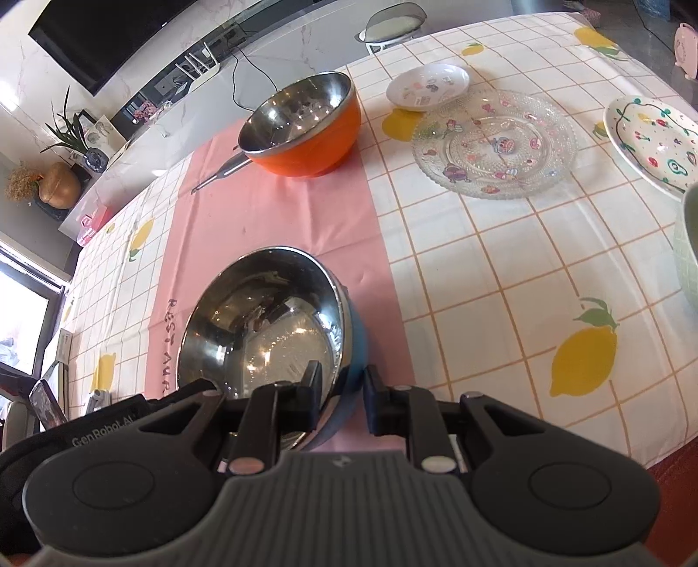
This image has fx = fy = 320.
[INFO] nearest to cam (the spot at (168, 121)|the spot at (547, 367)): spot at (547, 367)
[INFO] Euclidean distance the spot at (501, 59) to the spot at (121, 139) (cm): 201
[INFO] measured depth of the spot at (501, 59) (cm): 29
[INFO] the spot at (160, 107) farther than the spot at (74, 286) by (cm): 80
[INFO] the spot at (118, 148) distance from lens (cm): 148
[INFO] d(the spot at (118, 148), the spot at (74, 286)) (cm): 144
